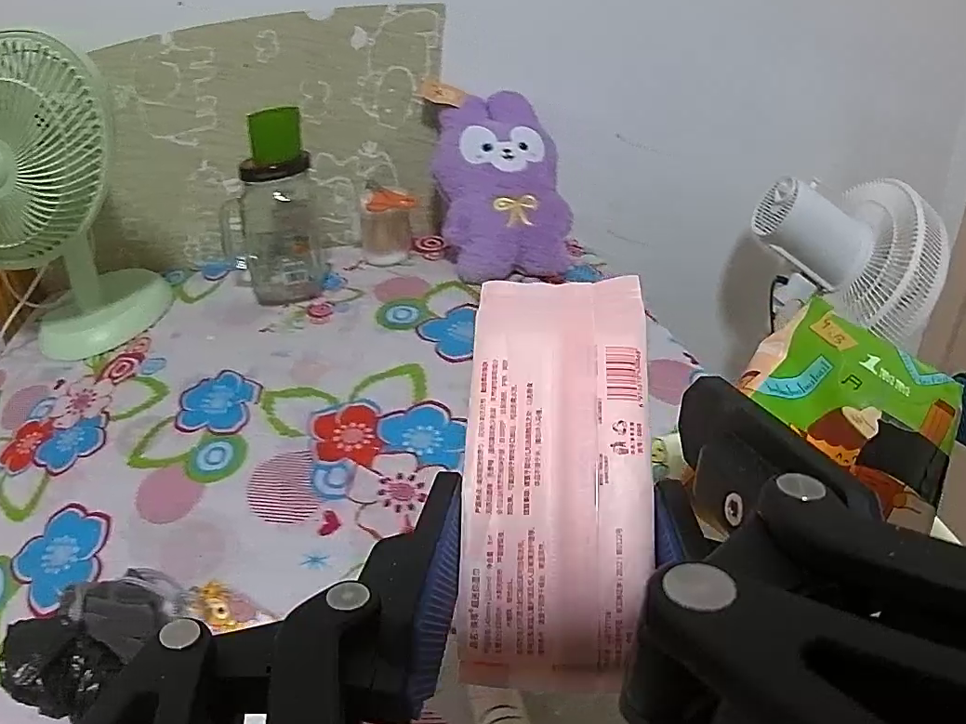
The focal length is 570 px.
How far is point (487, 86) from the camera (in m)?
0.61
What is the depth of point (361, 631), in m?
0.07
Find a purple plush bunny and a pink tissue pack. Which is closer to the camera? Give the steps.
Purple plush bunny: at (509, 219), depth ≈ 55.6 cm
Pink tissue pack: at (555, 538), depth ≈ 10.3 cm
Compare the depths: 10.3 < 55.6
Closer: pink tissue pack
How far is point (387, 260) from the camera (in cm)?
60.4
